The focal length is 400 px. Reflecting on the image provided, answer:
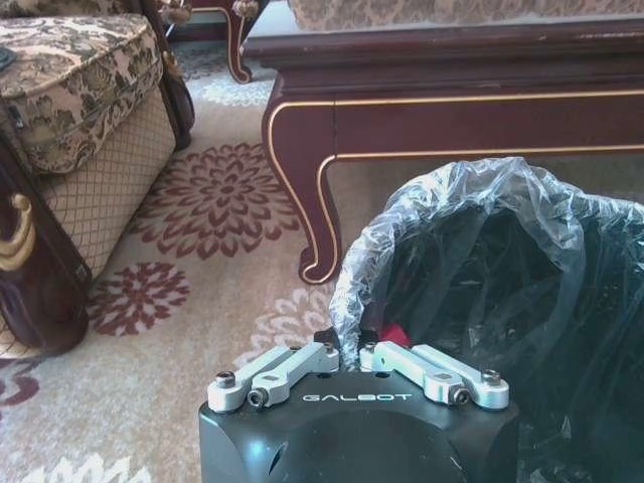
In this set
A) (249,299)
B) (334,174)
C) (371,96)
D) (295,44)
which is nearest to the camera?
(295,44)

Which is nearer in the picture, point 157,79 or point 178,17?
point 157,79

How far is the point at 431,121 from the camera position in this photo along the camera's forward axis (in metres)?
0.630

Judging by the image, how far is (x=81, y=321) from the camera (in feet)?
2.596

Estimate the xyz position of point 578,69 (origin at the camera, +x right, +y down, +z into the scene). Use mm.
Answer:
(369, -258, 568)

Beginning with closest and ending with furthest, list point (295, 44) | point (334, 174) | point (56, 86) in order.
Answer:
1. point (295, 44)
2. point (56, 86)
3. point (334, 174)

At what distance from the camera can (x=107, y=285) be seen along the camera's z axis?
0.918 meters

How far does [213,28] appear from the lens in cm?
240.1

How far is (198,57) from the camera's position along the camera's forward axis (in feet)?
7.238

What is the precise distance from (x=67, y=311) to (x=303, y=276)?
0.464 meters

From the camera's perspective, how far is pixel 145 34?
948mm

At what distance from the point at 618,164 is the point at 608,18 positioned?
0.868 meters

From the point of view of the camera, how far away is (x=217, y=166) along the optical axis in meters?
1.296

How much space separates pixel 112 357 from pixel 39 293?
0.182 metres

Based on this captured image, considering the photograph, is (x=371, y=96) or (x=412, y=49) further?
(x=371, y=96)

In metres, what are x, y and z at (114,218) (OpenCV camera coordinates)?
(-0.496, -0.068, 0.936)

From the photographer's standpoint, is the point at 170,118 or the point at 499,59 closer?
the point at 499,59

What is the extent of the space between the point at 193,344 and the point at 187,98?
0.927 metres

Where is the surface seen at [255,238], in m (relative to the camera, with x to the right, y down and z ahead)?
(-0.175, -0.022, 1.018)

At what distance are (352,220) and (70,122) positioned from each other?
653 mm

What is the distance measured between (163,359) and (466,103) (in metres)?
0.706

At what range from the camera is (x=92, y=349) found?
2.580ft

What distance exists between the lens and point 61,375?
2.443 feet
